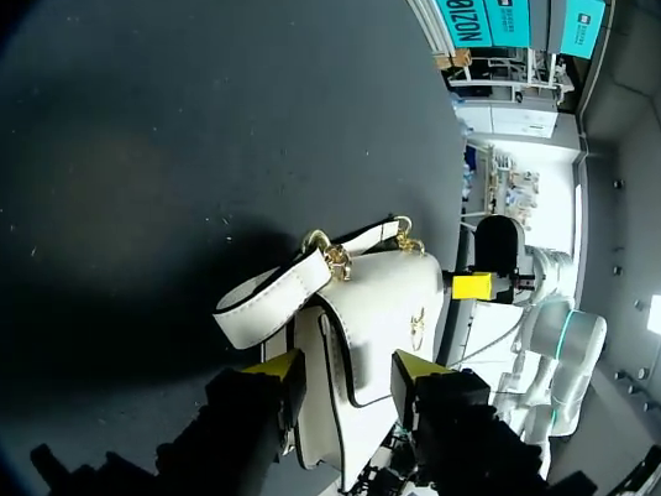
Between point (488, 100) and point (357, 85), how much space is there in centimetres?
416.1

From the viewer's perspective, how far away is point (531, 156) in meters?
3.672

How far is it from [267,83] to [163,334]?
0.424ft

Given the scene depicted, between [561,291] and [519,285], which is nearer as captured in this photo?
[519,285]

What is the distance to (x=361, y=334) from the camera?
0.398 ft

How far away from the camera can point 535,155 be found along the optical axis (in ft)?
11.808

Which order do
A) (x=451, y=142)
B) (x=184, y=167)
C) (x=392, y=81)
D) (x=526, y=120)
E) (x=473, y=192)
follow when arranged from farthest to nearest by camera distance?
1. (x=473, y=192)
2. (x=526, y=120)
3. (x=451, y=142)
4. (x=392, y=81)
5. (x=184, y=167)

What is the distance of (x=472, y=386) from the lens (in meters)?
0.067

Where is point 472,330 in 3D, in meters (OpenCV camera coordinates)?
(2.533, 1.468, 4.021)

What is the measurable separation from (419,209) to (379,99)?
6.62 inches

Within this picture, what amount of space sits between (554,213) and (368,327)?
5.678 metres

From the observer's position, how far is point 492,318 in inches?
151.64

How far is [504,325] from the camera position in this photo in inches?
146.14

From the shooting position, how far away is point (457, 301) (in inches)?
39.73

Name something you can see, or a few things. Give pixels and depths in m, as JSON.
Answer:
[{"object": "bag", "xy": [374, 338], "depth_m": 0.131}]

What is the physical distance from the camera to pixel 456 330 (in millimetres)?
1043

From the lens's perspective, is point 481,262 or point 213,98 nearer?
point 213,98

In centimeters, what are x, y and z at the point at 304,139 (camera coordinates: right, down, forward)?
(-1.6, -6.5, 14.6)
